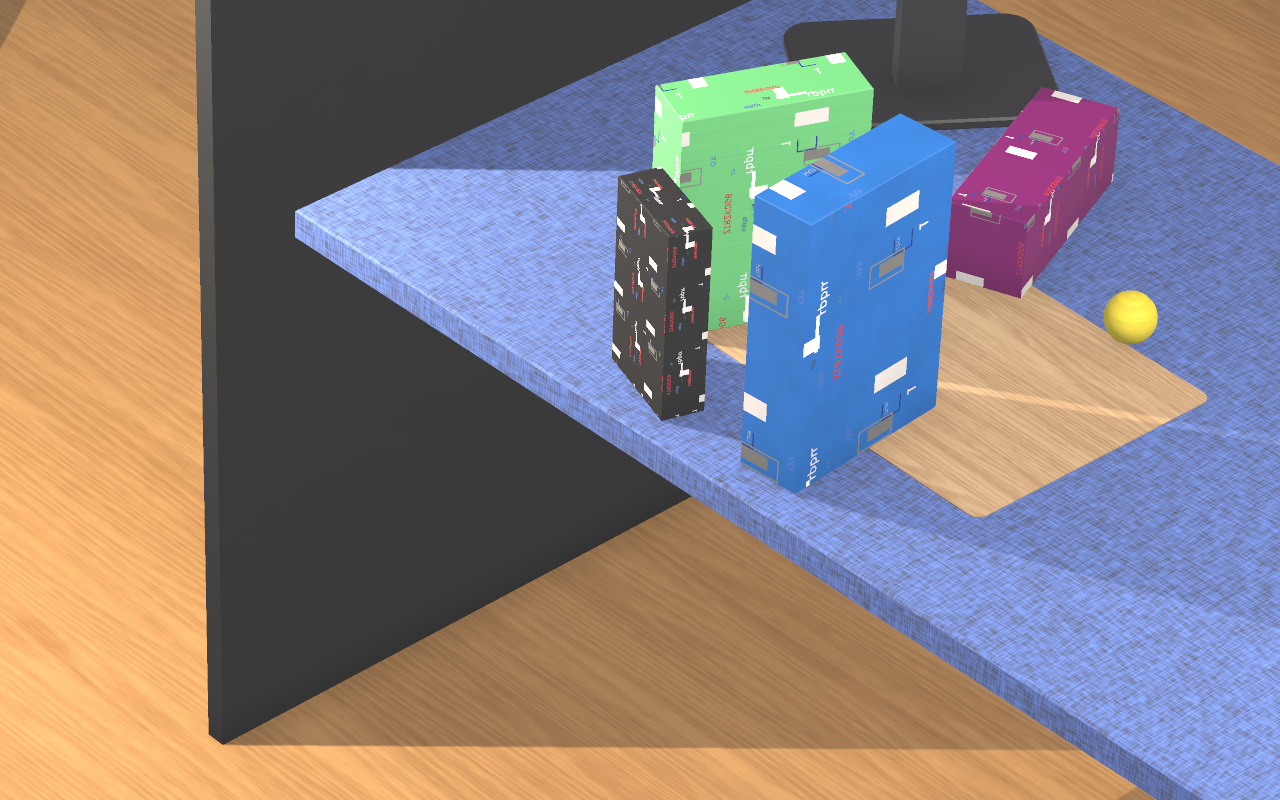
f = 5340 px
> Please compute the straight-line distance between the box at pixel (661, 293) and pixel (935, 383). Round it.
23 centimeters
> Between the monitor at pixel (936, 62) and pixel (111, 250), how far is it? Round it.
119 centimeters
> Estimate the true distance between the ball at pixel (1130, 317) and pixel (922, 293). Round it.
22 centimeters
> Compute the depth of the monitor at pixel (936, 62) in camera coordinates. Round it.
450 centimeters
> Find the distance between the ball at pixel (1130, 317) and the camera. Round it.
419 centimeters
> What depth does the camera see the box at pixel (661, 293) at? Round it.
405 centimeters
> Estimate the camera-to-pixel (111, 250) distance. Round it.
538 centimeters
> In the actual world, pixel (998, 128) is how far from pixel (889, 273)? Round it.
50 centimeters
